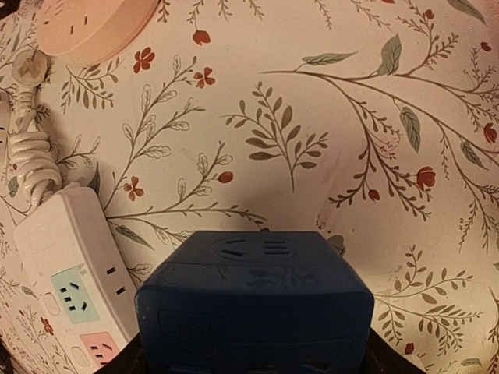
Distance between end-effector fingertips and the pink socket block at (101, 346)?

around 11 centimetres

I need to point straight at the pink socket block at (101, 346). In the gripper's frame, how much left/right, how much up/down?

left 9 centimetres and down 5 centimetres

